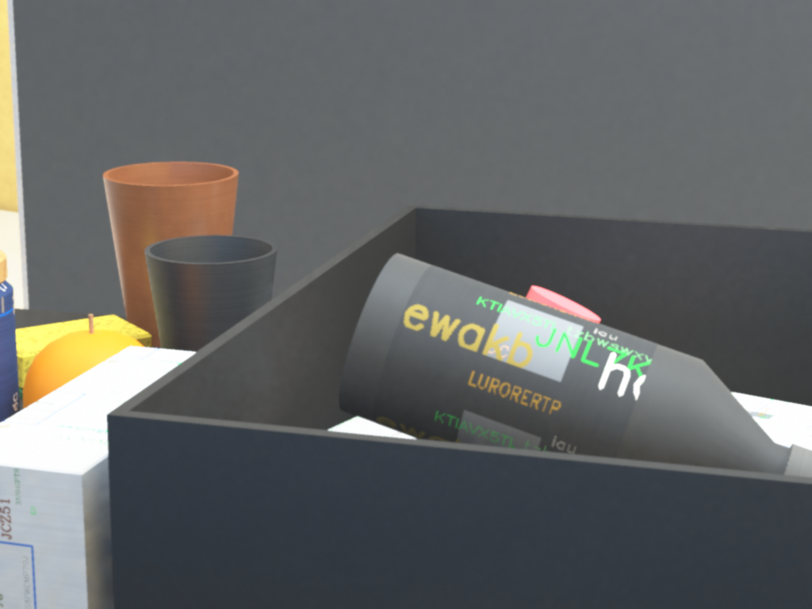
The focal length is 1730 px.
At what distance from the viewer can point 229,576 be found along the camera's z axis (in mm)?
625

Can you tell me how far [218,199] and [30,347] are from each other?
0.537 feet

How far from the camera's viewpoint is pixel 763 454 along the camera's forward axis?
66.2 cm

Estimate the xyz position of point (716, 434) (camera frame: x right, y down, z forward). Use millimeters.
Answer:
(117, 49, 654)

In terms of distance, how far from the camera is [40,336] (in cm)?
105.7

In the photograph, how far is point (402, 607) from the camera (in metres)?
0.609

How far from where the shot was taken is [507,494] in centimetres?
58.7

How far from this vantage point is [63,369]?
2.932 feet

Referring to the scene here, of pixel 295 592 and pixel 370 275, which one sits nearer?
pixel 295 592

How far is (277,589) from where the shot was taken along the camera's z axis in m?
0.621

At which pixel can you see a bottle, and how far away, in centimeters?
(539, 380), 65.6 centimeters

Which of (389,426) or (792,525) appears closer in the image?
(792,525)

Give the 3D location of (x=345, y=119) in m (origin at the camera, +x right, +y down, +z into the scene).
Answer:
(-0.052, -0.157, 1.467)

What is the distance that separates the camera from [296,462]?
1.989 ft

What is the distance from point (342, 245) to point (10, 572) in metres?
0.855

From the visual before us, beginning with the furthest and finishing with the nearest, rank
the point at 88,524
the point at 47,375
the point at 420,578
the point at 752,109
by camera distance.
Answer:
the point at 752,109 > the point at 47,375 > the point at 88,524 > the point at 420,578

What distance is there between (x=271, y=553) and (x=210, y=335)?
394 millimetres

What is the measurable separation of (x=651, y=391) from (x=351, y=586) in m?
0.137
